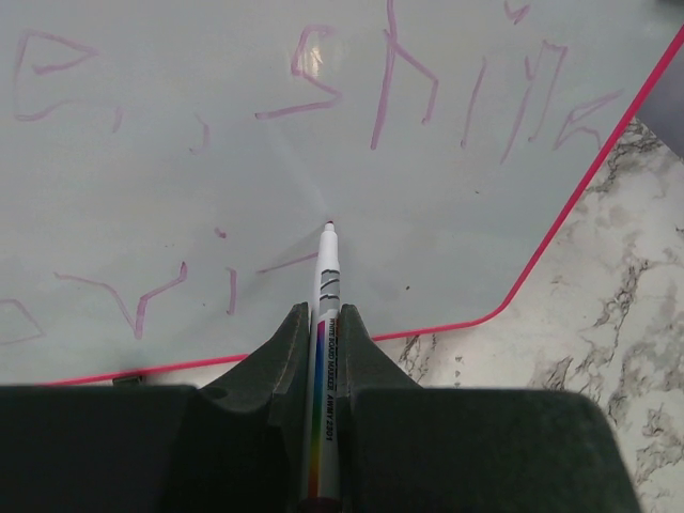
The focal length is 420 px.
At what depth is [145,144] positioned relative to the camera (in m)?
0.145

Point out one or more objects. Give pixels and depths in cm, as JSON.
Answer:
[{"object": "marker", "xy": [326, 268], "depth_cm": 16.3}]

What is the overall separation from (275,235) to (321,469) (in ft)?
0.387

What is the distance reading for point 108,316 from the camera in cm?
20.3

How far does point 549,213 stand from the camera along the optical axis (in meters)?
0.231

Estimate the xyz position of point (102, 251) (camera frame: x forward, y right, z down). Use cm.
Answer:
(17.3, -10.2, -0.4)

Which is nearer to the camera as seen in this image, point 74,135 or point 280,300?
point 74,135

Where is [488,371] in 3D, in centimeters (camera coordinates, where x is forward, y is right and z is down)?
(31.9, 11.0, 8.4)

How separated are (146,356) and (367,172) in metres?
0.161

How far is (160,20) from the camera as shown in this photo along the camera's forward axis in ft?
0.396

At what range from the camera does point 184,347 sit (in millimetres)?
237

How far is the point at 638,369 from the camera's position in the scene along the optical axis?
0.351m

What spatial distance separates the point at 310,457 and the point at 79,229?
0.131 m

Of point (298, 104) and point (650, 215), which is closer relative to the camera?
point (298, 104)

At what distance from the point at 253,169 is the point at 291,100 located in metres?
0.031

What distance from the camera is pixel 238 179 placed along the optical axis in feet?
0.541

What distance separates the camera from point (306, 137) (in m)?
0.160

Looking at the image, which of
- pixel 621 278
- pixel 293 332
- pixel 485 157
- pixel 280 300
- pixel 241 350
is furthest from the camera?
pixel 621 278
